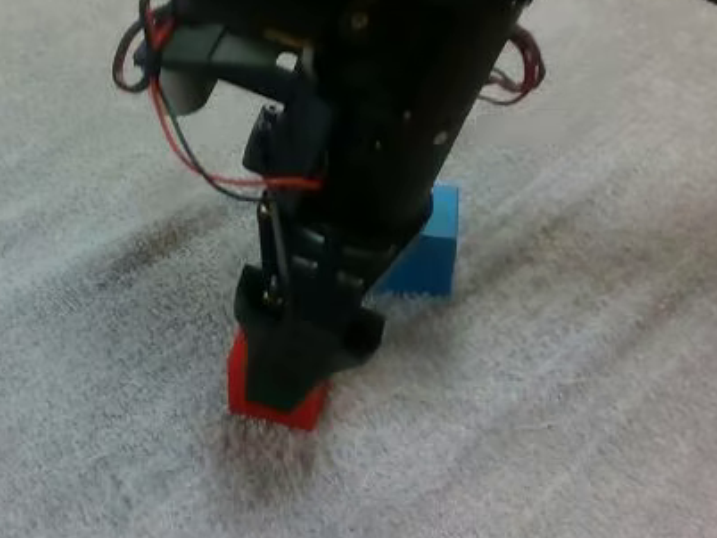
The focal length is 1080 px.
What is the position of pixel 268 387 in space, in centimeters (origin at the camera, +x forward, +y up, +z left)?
(40.4, -4.4, 3.4)

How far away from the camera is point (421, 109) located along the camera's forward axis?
13.02 inches

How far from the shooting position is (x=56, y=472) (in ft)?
1.467

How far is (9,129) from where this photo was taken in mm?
618

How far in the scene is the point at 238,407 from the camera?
1.517 ft

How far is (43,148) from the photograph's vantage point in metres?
0.605

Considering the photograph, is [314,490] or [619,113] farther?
[619,113]

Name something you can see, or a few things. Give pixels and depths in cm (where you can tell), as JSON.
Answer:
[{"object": "blue cube", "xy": [423, 248]}, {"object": "red cube", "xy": [302, 414], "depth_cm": 45.0}]

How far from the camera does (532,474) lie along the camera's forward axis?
0.448 meters

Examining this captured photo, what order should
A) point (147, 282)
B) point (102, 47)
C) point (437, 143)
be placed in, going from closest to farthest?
point (437, 143) → point (147, 282) → point (102, 47)

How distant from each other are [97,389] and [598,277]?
24.2 centimetres

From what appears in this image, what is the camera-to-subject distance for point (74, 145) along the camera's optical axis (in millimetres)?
607

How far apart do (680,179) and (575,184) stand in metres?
0.055

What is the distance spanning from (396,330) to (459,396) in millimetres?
47

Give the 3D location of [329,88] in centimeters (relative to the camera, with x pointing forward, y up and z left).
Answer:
(33.2, 5.6, 0.9)

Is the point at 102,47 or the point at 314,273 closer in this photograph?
the point at 314,273

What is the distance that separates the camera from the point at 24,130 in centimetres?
61.7

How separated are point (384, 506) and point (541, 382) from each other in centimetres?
9.5
